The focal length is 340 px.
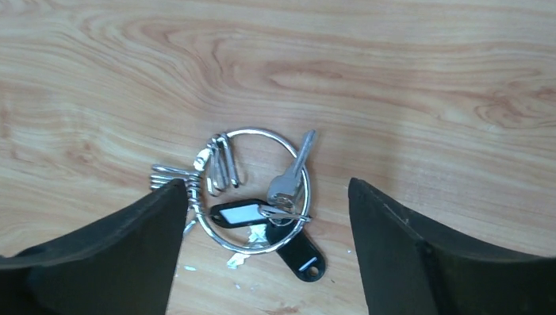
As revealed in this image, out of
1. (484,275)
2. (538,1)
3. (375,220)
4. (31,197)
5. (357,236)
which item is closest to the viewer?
(484,275)

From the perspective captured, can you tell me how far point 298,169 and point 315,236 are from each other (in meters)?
0.046

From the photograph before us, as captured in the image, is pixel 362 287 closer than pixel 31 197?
Yes

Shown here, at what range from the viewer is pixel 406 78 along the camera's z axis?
0.204 meters

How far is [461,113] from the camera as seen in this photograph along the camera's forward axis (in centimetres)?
19.8

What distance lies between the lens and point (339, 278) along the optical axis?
0.730 ft

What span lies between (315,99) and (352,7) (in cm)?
6.1

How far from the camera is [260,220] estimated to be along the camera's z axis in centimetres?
22.5

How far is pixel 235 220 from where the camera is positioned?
228 millimetres

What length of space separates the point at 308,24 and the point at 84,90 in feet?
0.596

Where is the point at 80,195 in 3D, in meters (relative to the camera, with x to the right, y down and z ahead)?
(-0.159, 0.031, 0.269)

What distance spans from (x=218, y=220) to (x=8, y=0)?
0.857 feet

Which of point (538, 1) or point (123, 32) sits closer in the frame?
point (538, 1)

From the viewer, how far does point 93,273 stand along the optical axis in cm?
7.2

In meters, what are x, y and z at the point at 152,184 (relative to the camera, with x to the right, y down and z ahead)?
(-0.093, 0.020, 0.251)

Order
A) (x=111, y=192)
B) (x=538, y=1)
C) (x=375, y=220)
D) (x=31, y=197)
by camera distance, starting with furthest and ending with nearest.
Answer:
1. (x=31, y=197)
2. (x=111, y=192)
3. (x=538, y=1)
4. (x=375, y=220)

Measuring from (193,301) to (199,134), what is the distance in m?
0.122

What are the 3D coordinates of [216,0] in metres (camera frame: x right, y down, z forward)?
(-0.042, -0.108, 0.230)

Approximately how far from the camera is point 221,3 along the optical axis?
22.9cm

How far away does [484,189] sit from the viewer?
19.9 cm

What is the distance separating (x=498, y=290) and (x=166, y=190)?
108 millimetres

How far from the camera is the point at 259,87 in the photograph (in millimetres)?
227

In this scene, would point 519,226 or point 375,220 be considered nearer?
point 375,220
